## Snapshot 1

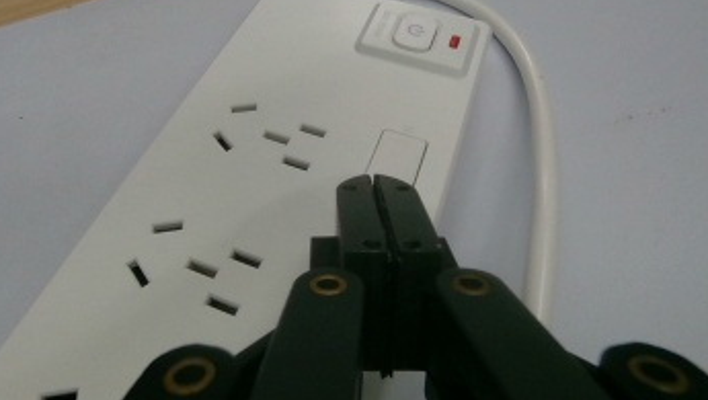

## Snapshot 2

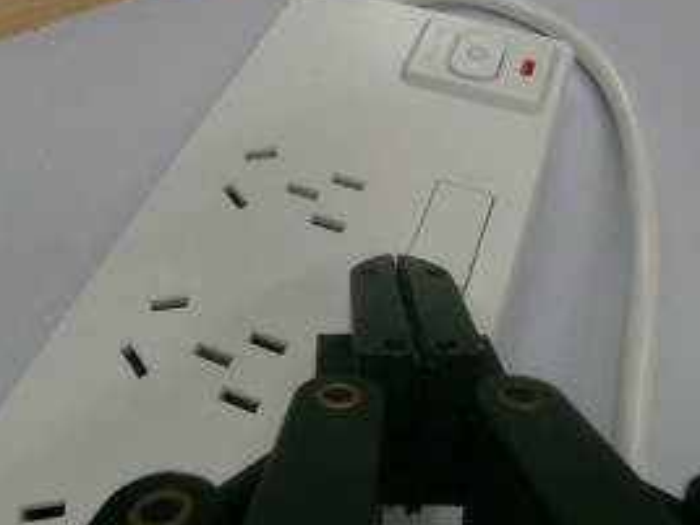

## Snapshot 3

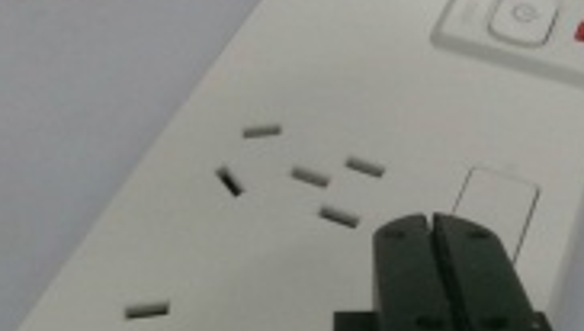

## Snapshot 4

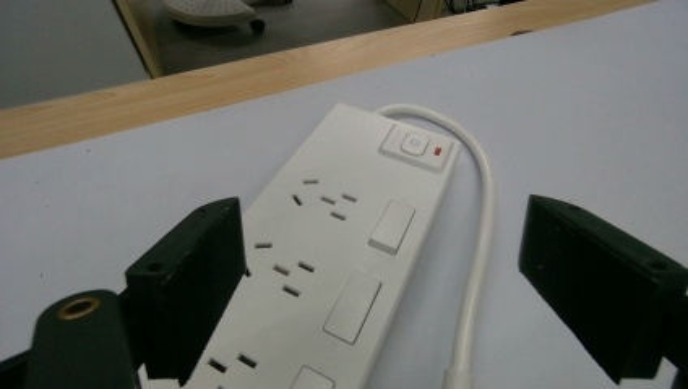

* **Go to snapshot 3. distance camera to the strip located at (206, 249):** 5.2 inches.
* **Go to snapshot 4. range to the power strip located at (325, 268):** 6.2 inches.
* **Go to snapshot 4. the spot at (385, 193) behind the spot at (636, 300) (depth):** 4.7 inches.
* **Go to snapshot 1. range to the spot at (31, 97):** 6.5 inches.
